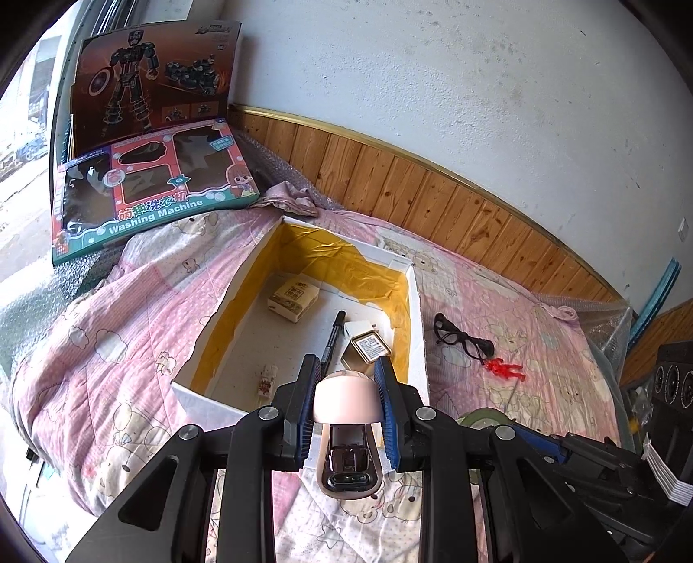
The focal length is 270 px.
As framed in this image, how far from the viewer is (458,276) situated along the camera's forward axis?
2.282ft

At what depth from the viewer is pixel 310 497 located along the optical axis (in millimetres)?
231

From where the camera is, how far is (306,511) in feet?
0.708

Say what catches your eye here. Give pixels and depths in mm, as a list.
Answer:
- open cardboard box [413, 303]: 359 mm
- pink stapler [347, 433]: 86 mm

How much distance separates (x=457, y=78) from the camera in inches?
18.03

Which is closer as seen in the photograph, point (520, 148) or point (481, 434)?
point (481, 434)

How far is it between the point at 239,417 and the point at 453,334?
0.420 metres

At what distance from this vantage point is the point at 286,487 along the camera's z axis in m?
0.232

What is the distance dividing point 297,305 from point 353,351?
0.113 m

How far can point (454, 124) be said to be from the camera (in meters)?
0.540

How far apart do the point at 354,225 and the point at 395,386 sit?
646 millimetres

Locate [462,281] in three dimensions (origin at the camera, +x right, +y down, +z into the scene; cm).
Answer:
(31.8, -3.3, 68.3)

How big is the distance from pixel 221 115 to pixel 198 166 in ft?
0.690

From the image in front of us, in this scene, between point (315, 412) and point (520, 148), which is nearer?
point (315, 412)

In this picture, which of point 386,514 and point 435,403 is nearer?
point 386,514

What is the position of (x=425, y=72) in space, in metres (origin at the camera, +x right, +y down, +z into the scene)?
(0.197, -0.549, 0.467)

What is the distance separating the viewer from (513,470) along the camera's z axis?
4.9cm

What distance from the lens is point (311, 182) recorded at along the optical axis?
0.715 m
